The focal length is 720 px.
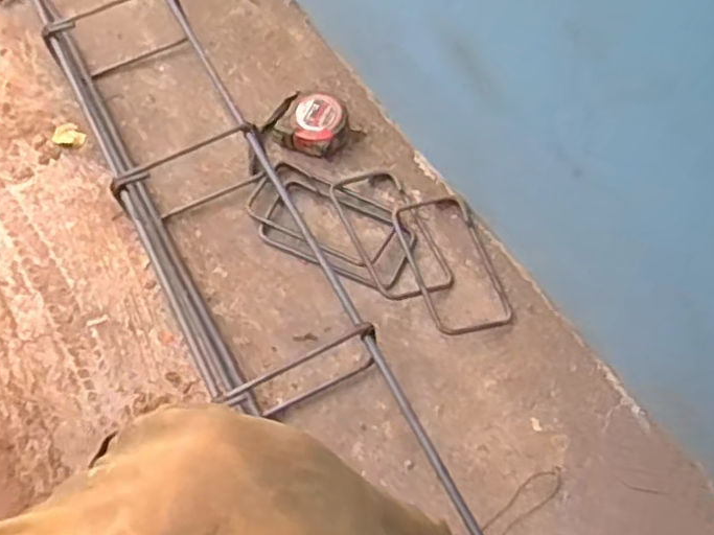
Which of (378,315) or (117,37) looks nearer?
(378,315)

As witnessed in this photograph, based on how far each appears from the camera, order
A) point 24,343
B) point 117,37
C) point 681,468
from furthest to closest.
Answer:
point 117,37 → point 24,343 → point 681,468

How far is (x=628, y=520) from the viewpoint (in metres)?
0.593

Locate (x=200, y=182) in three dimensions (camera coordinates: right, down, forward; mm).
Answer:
(-165, -90, 756)

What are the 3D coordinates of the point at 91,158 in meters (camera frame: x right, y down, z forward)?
(-0.287, -0.118, 0.773)

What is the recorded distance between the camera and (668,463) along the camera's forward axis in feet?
1.989

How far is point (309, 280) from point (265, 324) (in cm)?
6.3

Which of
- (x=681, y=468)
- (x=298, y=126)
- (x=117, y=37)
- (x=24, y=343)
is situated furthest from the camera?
(x=117, y=37)

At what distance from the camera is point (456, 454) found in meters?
0.627

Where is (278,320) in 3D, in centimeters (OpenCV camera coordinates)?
(-7.5, 5.0, 68.4)

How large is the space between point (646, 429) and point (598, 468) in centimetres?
5.5

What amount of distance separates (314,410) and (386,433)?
67mm

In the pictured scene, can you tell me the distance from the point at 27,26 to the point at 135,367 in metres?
0.474

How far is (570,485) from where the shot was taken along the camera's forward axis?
0.610m

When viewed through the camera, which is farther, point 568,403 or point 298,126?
point 298,126

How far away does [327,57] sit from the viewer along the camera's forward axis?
83.2 cm

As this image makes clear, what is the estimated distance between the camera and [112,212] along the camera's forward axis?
29.08 inches

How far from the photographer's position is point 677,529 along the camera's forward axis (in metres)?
0.586

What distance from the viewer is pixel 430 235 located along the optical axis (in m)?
0.728

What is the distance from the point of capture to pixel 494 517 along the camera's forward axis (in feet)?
1.975

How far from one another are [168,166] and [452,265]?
31.8 centimetres

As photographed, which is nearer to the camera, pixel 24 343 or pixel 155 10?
pixel 24 343

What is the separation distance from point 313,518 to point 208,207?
55.0cm
